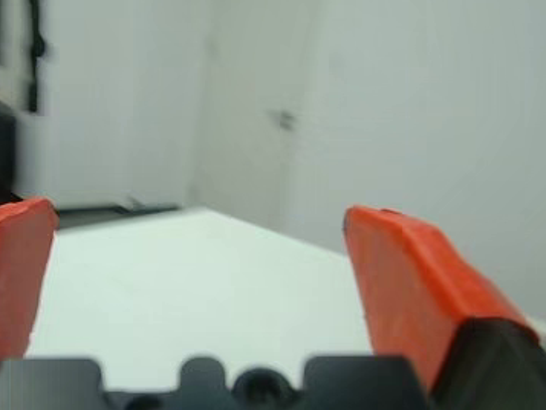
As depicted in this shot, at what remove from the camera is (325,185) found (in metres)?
3.015

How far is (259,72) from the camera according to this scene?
3.326m

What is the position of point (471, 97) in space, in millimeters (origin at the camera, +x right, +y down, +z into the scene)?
(952, -513, 2486)

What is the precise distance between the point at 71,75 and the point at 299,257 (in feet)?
8.492

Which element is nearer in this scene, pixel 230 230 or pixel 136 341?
pixel 136 341

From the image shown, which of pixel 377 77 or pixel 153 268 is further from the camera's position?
pixel 377 77

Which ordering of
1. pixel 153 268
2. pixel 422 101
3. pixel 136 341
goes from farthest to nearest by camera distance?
1. pixel 422 101
2. pixel 153 268
3. pixel 136 341

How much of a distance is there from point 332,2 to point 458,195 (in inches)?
52.93

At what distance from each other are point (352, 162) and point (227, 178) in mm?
1060

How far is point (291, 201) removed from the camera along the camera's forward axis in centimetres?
318.0

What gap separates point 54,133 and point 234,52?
140.7 cm

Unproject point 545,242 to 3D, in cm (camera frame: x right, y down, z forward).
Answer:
(123.4, 18.2, 231.2)

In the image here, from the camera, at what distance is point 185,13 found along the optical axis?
11.473 ft

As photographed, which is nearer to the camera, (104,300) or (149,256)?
(104,300)

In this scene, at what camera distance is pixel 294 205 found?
3.158 m

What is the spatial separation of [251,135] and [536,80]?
1.704 meters

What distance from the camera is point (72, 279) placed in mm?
587

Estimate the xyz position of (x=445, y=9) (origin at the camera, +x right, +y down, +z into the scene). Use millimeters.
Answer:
(834, -949, 2542)

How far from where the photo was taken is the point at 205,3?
360.8 centimetres

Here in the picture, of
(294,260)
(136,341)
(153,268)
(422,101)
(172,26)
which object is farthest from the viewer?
(172,26)

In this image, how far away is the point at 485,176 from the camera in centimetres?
245.6

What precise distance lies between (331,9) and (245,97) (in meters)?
0.809

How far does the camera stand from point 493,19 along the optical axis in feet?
7.929
